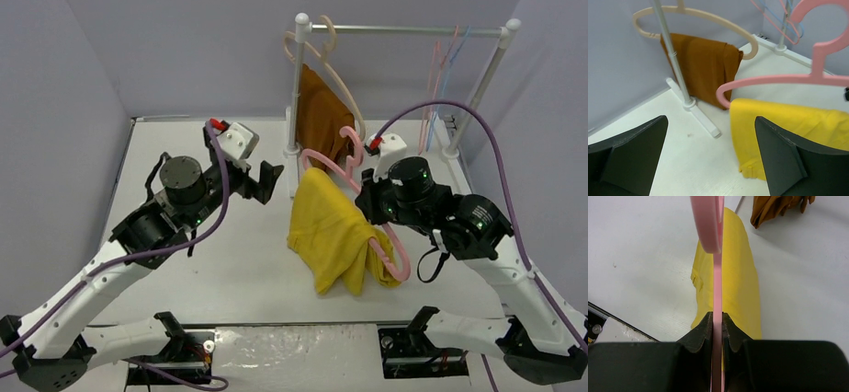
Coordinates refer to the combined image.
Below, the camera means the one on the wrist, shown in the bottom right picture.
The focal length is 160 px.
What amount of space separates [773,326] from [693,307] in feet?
0.765

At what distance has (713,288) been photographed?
0.226 metres

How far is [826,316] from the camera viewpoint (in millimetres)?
438

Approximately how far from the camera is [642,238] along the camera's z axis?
0.522m

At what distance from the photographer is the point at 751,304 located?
0.895ft

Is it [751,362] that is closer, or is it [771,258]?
[751,362]

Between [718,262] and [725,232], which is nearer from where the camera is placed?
[718,262]

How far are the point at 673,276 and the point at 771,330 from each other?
32.8 centimetres

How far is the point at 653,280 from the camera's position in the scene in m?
0.499

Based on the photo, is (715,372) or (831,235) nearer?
(715,372)

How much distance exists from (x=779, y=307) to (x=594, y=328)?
56.3 centimetres

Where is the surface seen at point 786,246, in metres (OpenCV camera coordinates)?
(0.207, -0.140, 0.474)

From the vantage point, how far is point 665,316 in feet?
1.573

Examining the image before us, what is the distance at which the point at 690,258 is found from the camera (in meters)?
0.497

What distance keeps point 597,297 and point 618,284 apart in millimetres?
81

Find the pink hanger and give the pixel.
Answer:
(717, 294)

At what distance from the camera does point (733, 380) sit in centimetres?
6.7

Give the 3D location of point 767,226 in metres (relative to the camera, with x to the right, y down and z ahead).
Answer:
(0.153, -0.206, 0.488)

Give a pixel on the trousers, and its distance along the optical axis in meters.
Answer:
(741, 282), 0.239 meters
